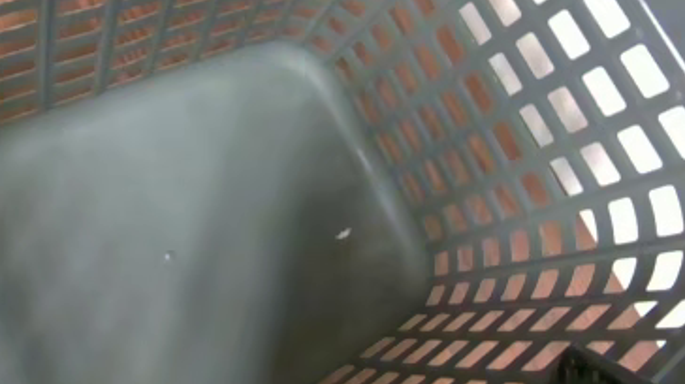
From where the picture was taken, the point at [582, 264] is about 374 mm away.
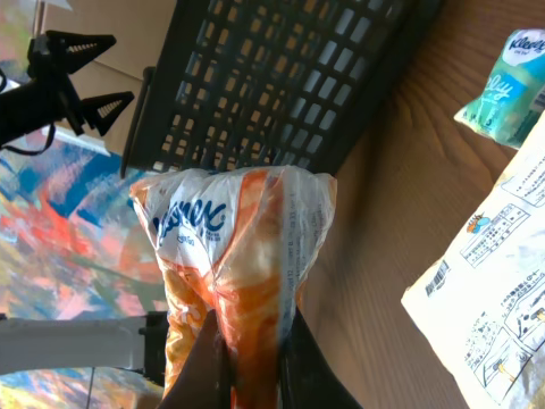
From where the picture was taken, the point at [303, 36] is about 414 mm away.
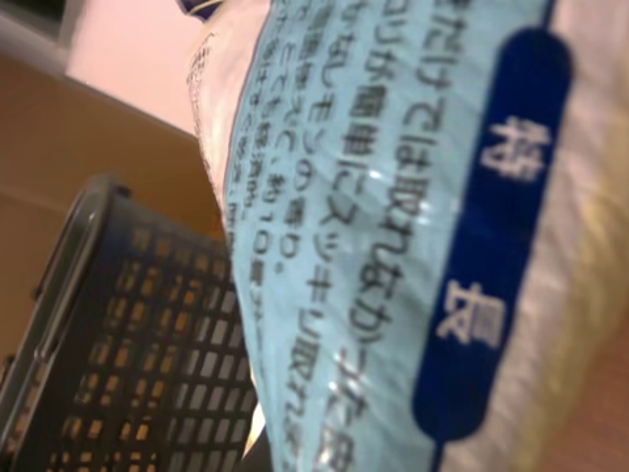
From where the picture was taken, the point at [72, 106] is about 756 mm away.
